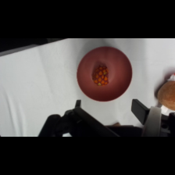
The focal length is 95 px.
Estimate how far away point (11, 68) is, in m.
0.361
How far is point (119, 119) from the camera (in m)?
0.395
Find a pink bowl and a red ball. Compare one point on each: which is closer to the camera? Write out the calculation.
Pink bowl: at (87, 80), depth ≈ 34.7 cm
Red ball: at (101, 75), depth ≈ 29.9 cm
Compare the depths: 29.9 < 34.7
Closer: red ball
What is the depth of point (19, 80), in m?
0.372
